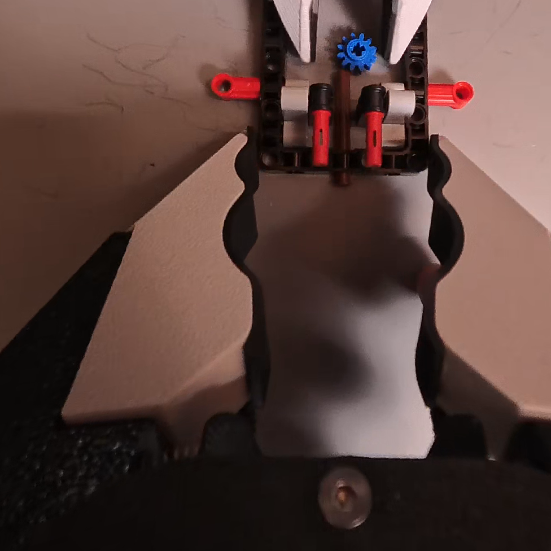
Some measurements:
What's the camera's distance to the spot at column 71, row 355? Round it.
8 cm
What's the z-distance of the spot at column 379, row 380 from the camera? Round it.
16 cm
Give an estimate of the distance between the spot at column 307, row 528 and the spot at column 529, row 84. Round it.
15 cm
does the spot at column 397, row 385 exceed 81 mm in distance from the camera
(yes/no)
yes
